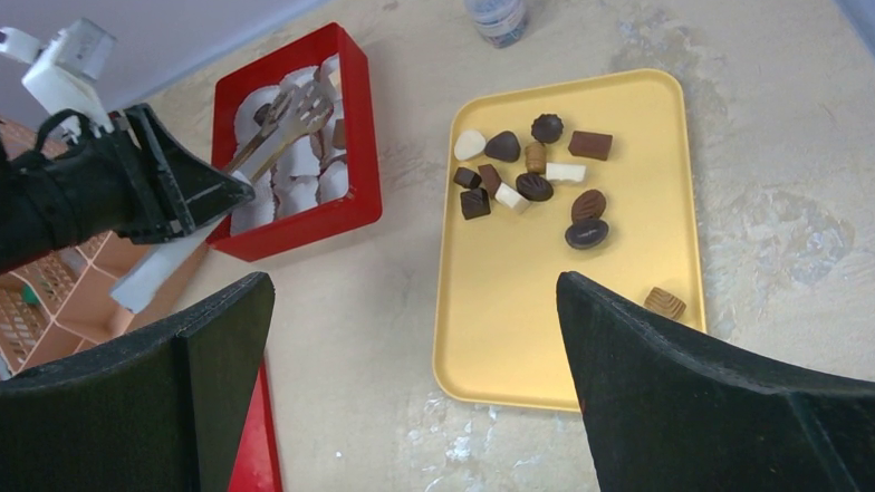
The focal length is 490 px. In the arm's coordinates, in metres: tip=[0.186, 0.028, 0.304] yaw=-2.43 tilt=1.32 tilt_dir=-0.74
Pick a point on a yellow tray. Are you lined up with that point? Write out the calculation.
Yellow tray: at (499, 358)
Going straight down, the gripper lands at: (568, 378)
Gap right in the picture ~ -0.057 m
Gap up in the picture ~ 0.019 m
Picture right, in the arm's axes = (cos(yaw), sin(yaw)) = (cos(-2.43), sin(-2.43)) = (-0.757, -0.653)
Picture up, in the arm's axes = (-sin(yaw), cos(yaw)) = (0.653, -0.757)
Move = gap right * picture right + gap up * picture up = -0.057 * (-0.757, -0.653) + 0.019 * (0.653, -0.757) = (0.056, 0.023) m
New position = tip + move = (0.186, 0.028) + (0.056, 0.023) = (0.242, 0.051) m
Distance to move = sqrt(0.056**2 + 0.023**2) = 0.061 m
Lined up (within 0.02 m)? 0.061 >= 0.02, so no
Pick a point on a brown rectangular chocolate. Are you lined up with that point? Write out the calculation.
Brown rectangular chocolate: at (588, 145)
Going straight down, the gripper lands at: (568, 378)
Gap right in the picture ~ 0.045 m
Gap up in the picture ~ 0.199 m
Picture right, in the arm's axes = (cos(yaw), sin(yaw)) = (cos(-2.43), sin(-2.43)) = (-0.757, -0.653)
Picture up, in the arm's axes = (-sin(yaw), cos(yaw)) = (0.653, -0.757)
Move = gap right * picture right + gap up * picture up = 0.045 * (-0.757, -0.653) + 0.199 * (0.653, -0.757) = (0.096, -0.180) m
New position = tip + move = (0.186, 0.028) + (0.096, -0.180) = (0.282, -0.152) m
Distance to move = sqrt(0.096**2 + (-0.180)**2) = 0.204 m
Lined up (within 0.02 m)? 0.204 >= 0.02, so no
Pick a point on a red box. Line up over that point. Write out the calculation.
Red box: at (345, 213)
Going straight down, the gripper lands at: (568, 378)
Gap right in the picture ~ -0.201 m
Gap up in the picture ~ 0.171 m
Picture right, in the arm's axes = (cos(yaw), sin(yaw)) = (cos(-2.43), sin(-2.43)) = (-0.757, -0.653)
Picture up, in the arm's axes = (-sin(yaw), cos(yaw)) = (0.653, -0.757)
Move = gap right * picture right + gap up * picture up = -0.201 * (-0.757, -0.653) + 0.171 * (0.653, -0.757) = (0.264, 0.002) m
New position = tip + move = (0.186, 0.028) + (0.264, 0.002) = (0.450, 0.030) m
Distance to move = sqrt(0.264**2 + 0.002**2) = 0.264 m
Already lined up (within 0.02 m)? 0.264 >= 0.02, so no
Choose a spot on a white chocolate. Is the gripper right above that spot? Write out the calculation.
White chocolate: at (470, 143)
Going straight down, the gripper lands at: (568, 378)
Gap right in the picture ~ -0.067 m
Gap up in the picture ~ 0.230 m
Picture right, in the arm's axes = (cos(yaw), sin(yaw)) = (cos(-2.43), sin(-2.43)) = (-0.757, -0.653)
Picture up, in the arm's axes = (-sin(yaw), cos(yaw)) = (0.653, -0.757)
Move = gap right * picture right + gap up * picture up = -0.067 * (-0.757, -0.653) + 0.230 * (0.653, -0.757) = (0.201, -0.130) m
New position = tip + move = (0.186, 0.028) + (0.201, -0.130) = (0.387, -0.102) m
Distance to move = sqrt(0.201**2 + (-0.130)**2) = 0.239 m
Lined up (within 0.02 m)? 0.239 >= 0.02, so no
